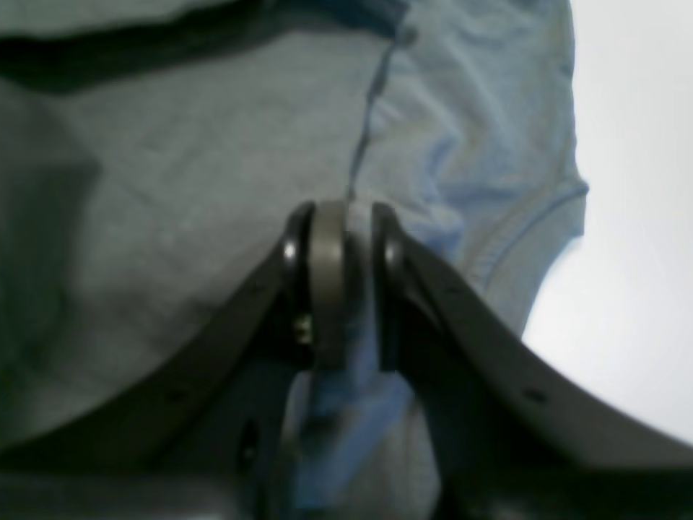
Query: What is the true 3D distance from the point at (x=214, y=135) to the point at (x=424, y=353)?
A: 105 millimeters
B: 70 millimeters
C: 47 millimeters
Result: A
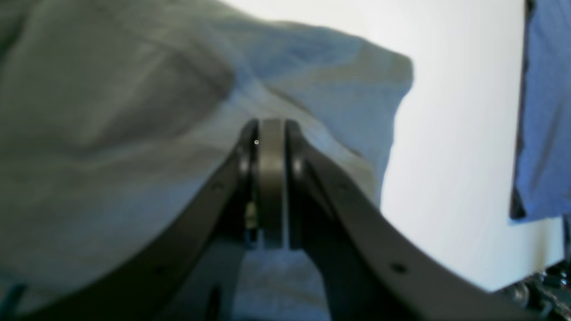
Query: What is the true 3D distance from the point at (x=362, y=225) to the point at (x=325, y=190)?
Result: 15 millimeters
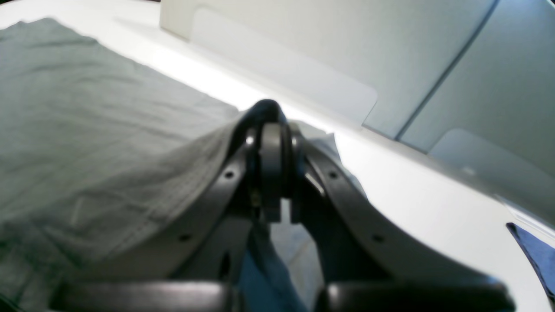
Query: What is the true 3D distance from the point at (x=36, y=298) to the point at (x=30, y=196)?
A: 83 millimeters
B: 267 millimeters
C: 123 millimeters
D: 181 millimeters
Result: A
